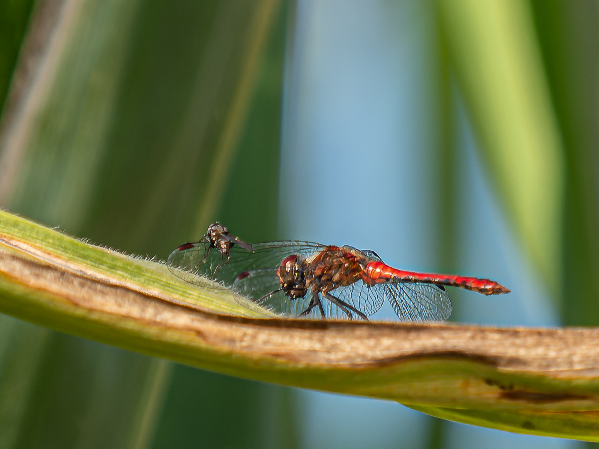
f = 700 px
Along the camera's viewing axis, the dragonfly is 96 mm out.
